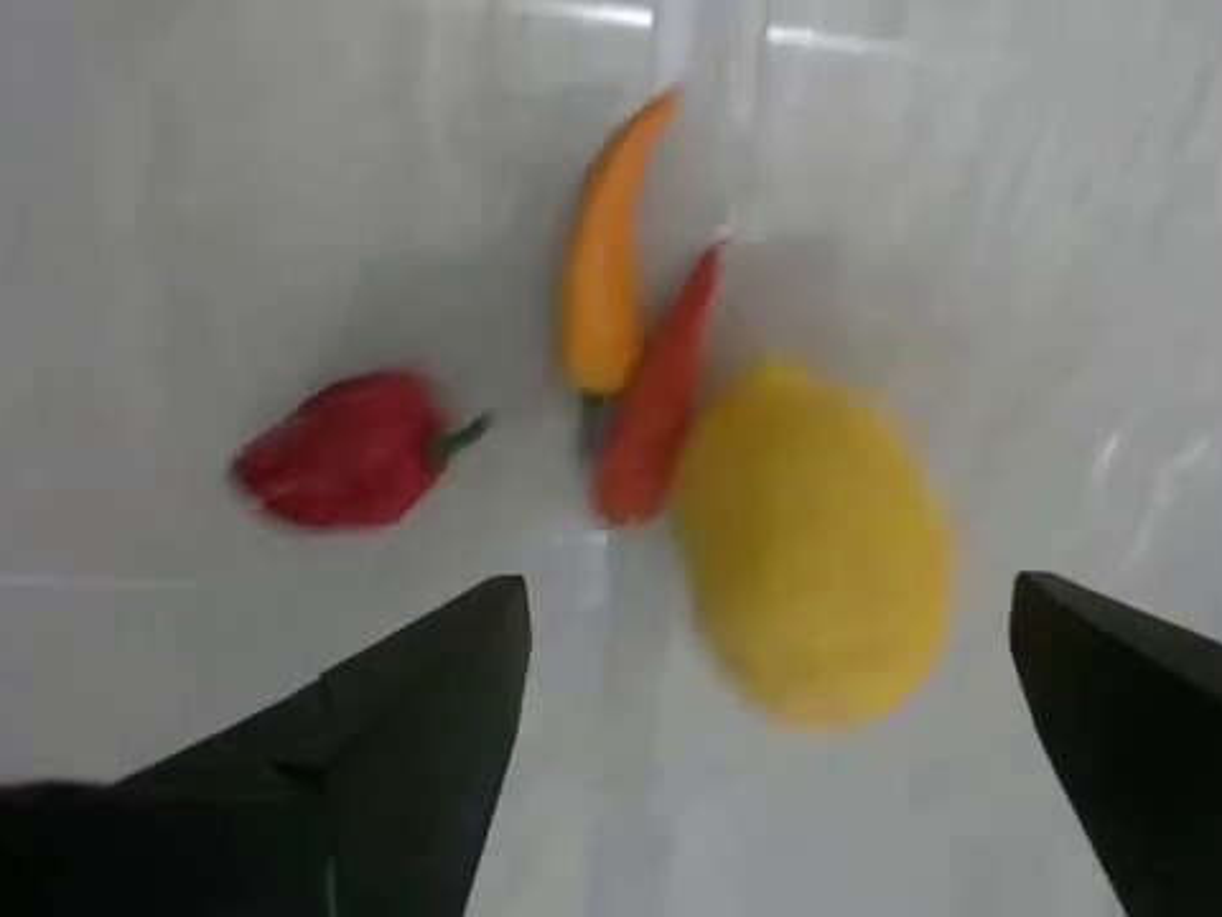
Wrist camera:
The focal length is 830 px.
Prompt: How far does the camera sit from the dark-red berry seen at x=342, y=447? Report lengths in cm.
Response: 15.0 cm

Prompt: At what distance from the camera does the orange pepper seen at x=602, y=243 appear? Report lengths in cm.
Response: 15.0 cm

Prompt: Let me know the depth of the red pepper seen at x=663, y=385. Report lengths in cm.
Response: 16.1 cm

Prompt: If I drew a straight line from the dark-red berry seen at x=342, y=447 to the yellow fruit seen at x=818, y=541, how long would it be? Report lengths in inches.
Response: 3.4 in

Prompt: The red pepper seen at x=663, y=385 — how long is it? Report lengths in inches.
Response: 2.3 in

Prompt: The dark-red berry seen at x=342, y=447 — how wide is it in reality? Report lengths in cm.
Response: 3.7 cm

